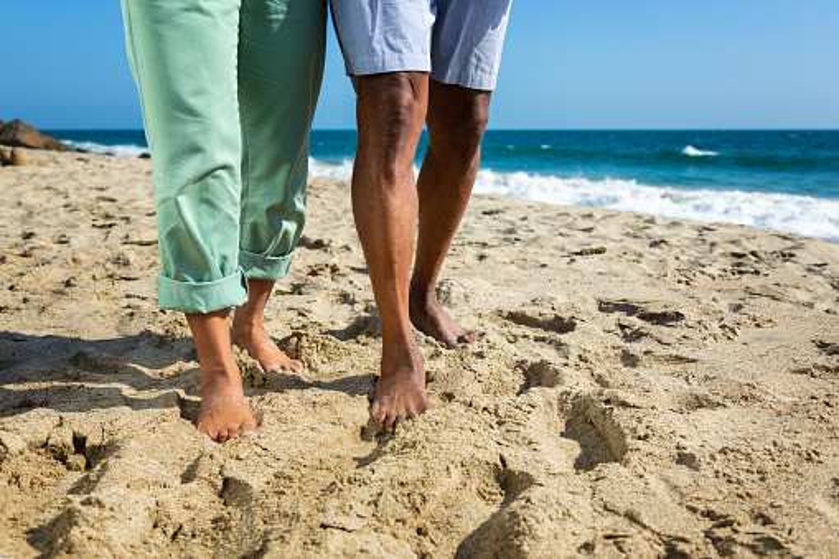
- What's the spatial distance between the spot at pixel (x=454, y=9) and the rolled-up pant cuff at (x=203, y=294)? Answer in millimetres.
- 858 millimetres
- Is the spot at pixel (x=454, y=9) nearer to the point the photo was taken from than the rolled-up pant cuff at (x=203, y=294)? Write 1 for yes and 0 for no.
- 0
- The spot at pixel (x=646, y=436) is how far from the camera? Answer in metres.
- 1.643 metres
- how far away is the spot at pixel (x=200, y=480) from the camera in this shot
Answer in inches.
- 61.1 inches
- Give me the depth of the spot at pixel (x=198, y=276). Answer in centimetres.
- 170.1 centimetres
